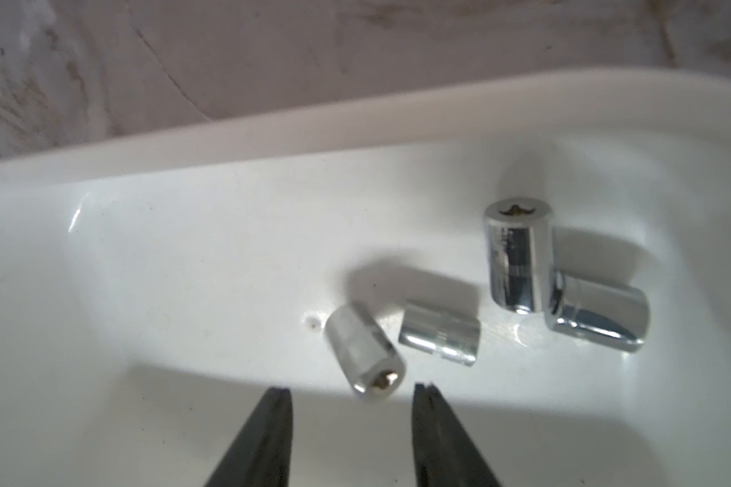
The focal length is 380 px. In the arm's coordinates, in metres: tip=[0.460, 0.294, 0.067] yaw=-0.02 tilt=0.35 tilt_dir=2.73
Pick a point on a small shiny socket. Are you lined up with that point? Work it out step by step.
Small shiny socket: pixel (438, 332)
Where the gripper would land: (395, 304)
Error right in the image ≈ 0.015 m
Error up in the image ≈ -0.005 m
Image right, in the arm's axes = (cos(yaw), sin(yaw)) = (cos(-0.02), sin(-0.02)) = (1.000, -0.020)
Image up, in the arm's axes = (-sin(yaw), cos(yaw)) = (0.020, 1.000)
Move = error right · image right + error up · image up = 0.015 · (1.000, -0.020) + (-0.005) · (0.020, 1.000) = (0.015, -0.005) m
Goal = tip + move = (0.460, 0.294) + (0.015, -0.005) = (0.475, 0.289) m
Length of the move = √(0.015² + (-0.005)²) = 0.016 m
Lined up (within 0.02 m)? 0.016 < 0.02, so yes
